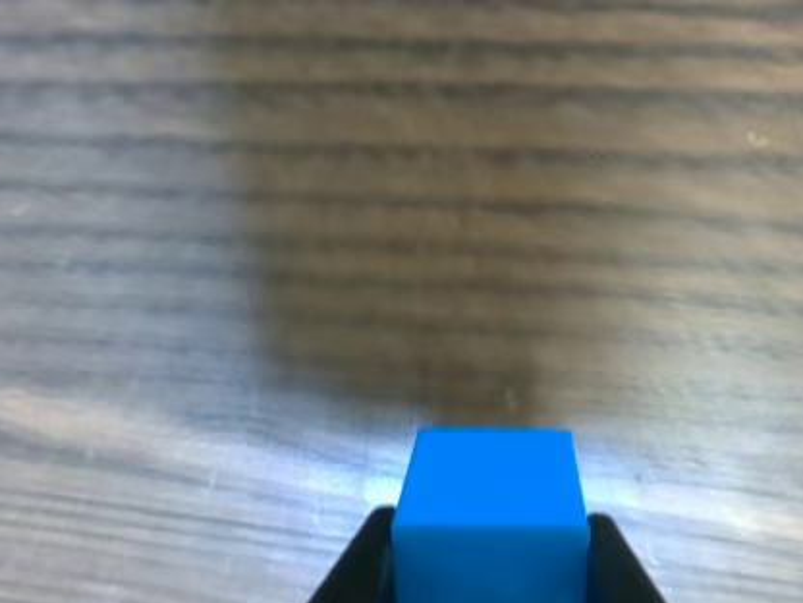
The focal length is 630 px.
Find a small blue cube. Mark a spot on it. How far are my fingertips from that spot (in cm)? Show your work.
Where the fingertips would meet: pixel (493, 549), depth ≈ 9.9 cm
Small blue cube: pixel (491, 524), depth ≈ 8.1 cm
Forward = object depth − fingertip depth = 8.1 − 9.9 = -1.8 cm
Right of the fingertips ≈ 0.0 cm
Down from the fingertips ≈ -0.9 cm
Straight-line distance = √(forward² + right² + down²) = √((-1.8)² + 0.0² + (-0.9)²) = 2.0 cm
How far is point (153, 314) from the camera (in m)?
0.114
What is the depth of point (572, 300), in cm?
11.3
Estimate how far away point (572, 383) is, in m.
0.118
